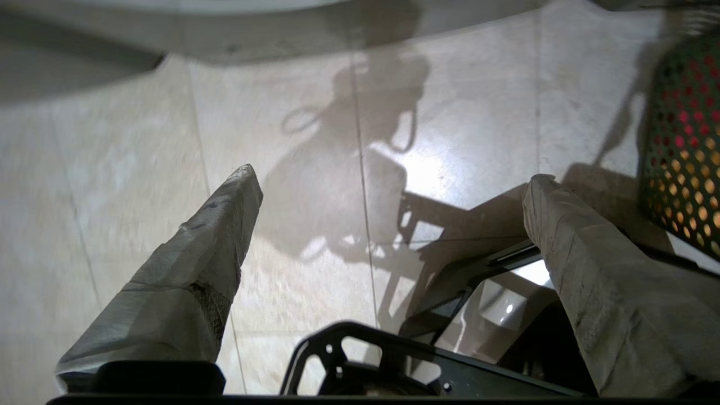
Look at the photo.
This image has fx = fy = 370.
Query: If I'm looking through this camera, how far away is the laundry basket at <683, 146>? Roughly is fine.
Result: About 55 centimetres
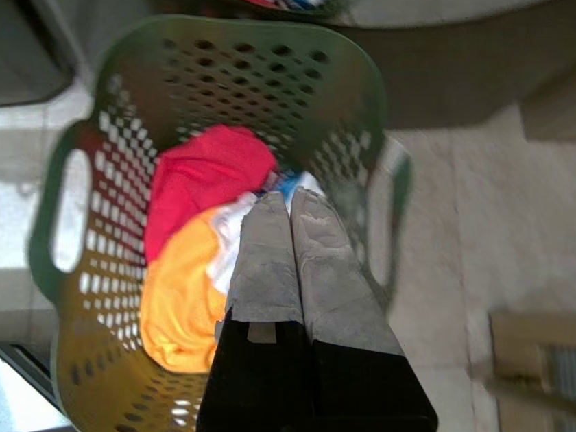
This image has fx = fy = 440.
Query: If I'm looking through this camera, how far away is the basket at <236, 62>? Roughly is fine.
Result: About 49 centimetres
